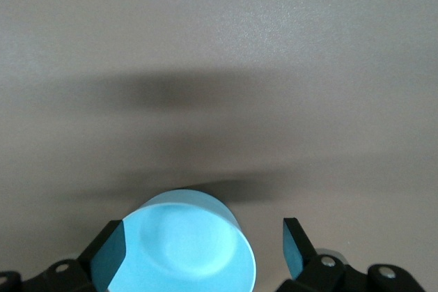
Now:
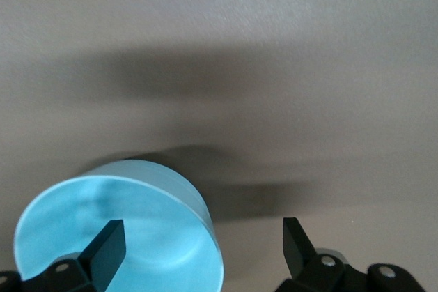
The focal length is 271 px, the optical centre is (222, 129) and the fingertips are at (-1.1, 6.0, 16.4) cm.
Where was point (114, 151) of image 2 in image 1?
[157, 188]
